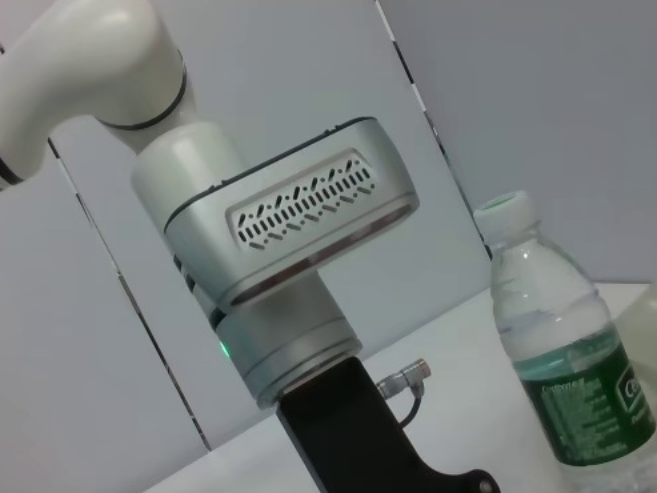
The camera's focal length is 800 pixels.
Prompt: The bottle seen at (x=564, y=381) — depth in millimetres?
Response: 434

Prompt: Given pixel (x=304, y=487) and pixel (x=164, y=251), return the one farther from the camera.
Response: pixel (x=164, y=251)

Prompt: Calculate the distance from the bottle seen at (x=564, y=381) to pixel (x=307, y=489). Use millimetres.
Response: 292

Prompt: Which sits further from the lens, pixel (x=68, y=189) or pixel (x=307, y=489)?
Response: pixel (x=68, y=189)

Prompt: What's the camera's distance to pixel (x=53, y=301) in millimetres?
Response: 828

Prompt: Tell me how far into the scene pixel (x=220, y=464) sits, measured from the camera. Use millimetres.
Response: 809

